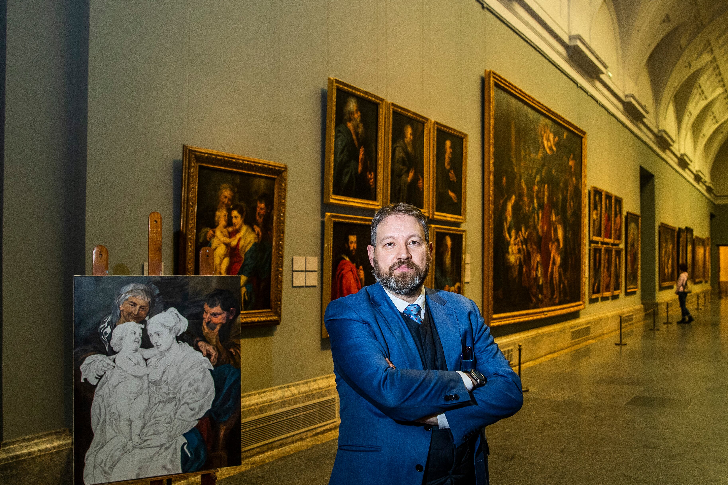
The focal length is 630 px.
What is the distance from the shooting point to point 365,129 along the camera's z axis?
23.1 feet

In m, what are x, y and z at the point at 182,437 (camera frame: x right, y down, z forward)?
(-1.01, 1.10, 3.59)

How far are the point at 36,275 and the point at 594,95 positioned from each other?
14508 millimetres

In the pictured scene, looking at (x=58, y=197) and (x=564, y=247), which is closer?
(x=58, y=197)

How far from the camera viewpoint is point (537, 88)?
39.8ft

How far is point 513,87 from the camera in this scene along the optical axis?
10741 millimetres

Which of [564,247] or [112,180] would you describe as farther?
[564,247]

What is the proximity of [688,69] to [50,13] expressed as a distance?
2393 cm

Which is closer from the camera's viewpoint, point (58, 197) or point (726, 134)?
point (58, 197)

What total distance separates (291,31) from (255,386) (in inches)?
135

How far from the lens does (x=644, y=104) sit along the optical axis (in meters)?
19.9

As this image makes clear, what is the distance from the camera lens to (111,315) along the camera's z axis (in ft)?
11.4

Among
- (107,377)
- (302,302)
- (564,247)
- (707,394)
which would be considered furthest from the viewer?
(564,247)

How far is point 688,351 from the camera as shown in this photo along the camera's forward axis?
41.6ft

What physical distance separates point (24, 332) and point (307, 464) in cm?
247

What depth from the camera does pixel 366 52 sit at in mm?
7294

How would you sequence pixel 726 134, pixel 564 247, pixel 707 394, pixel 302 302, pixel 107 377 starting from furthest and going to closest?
pixel 726 134, pixel 564 247, pixel 707 394, pixel 302 302, pixel 107 377

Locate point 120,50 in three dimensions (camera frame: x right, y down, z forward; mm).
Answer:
(-1762, -1399, 4741)

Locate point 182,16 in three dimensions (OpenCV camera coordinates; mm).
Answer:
(-1449, -1816, 5198)

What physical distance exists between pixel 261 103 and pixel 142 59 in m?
1.23

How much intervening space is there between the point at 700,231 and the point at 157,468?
3719 cm

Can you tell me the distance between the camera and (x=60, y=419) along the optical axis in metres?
4.50

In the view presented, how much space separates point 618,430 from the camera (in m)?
6.44
